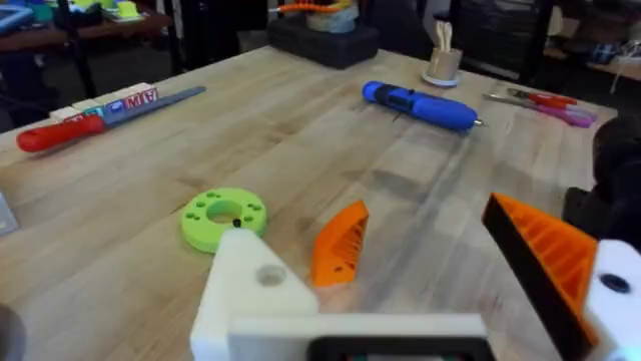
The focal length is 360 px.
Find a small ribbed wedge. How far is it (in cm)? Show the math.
Position in the image: (338, 244)
Edge pixels: (314, 238), (361, 248)
Apparent size = sqrt((361 - 314)^2 + (248 - 238)^2) = 48 px
True size ≈ 4.3 cm
Distance = focal length * true size / apparent size = 360 * 4.3 / 48 = 32.2 cm
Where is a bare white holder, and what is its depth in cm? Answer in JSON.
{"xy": [258, 291], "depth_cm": 10.3}
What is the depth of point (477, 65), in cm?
164.7
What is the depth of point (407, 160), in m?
0.54
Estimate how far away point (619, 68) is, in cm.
149.5
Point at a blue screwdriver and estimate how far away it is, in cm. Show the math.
Position in the image: (421, 104)
Edge pixels: (362, 92), (481, 122)
Apparent size = sqrt((481 - 362)^2 + (122 - 92)^2) = 123 px
True size ≈ 22.0 cm
Distance = focal length * true size / apparent size = 360 * 22.0 / 123 = 64.4 cm
